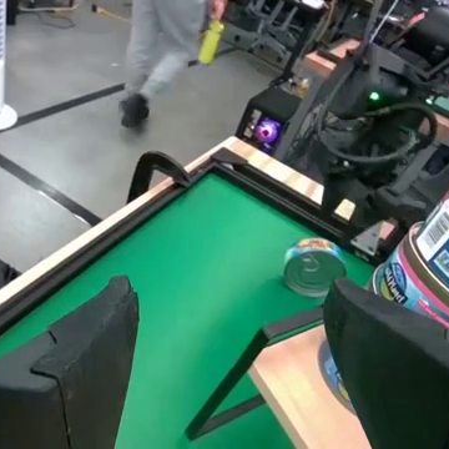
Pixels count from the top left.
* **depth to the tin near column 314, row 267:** 58 centimetres
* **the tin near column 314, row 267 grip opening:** 8 centimetres
